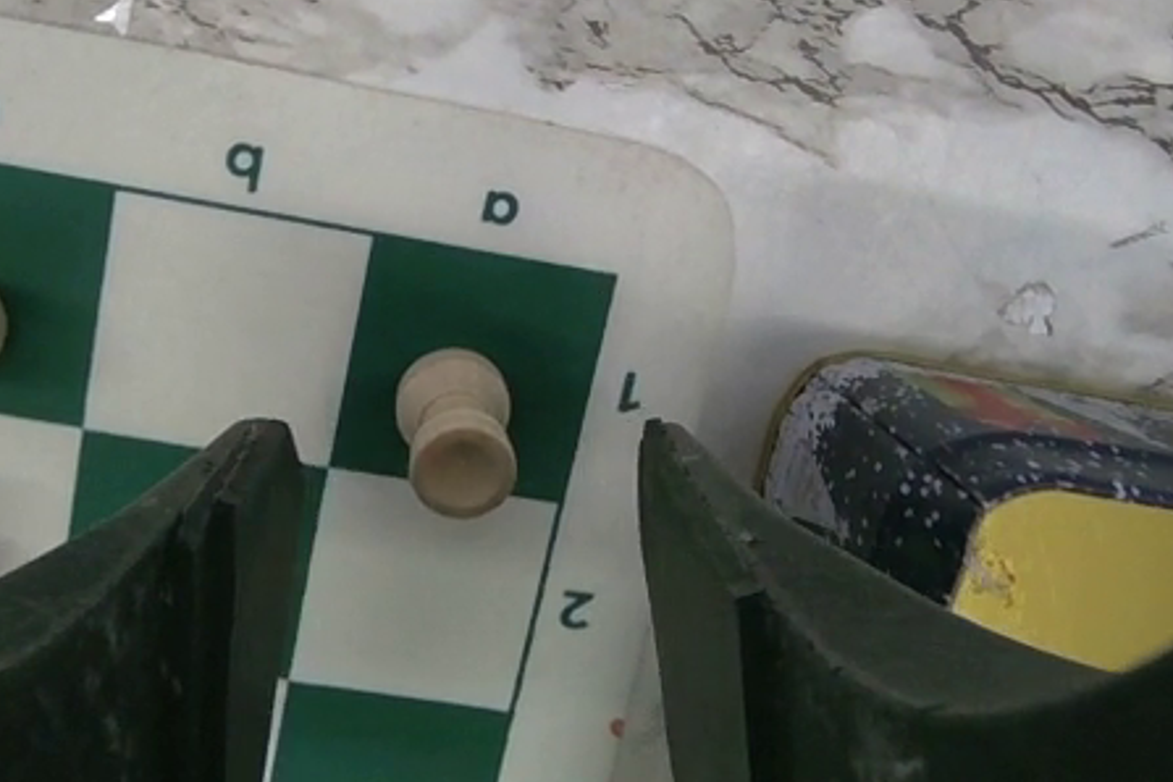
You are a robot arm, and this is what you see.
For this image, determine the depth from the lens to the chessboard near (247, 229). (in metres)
0.166 metres or so.

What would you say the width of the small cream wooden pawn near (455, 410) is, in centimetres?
Probably around 1.3 centimetres.

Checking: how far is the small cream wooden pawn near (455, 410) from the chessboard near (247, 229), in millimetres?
It's about 43 millimetres.

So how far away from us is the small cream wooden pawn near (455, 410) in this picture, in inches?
Somewhere near 5.9 inches.

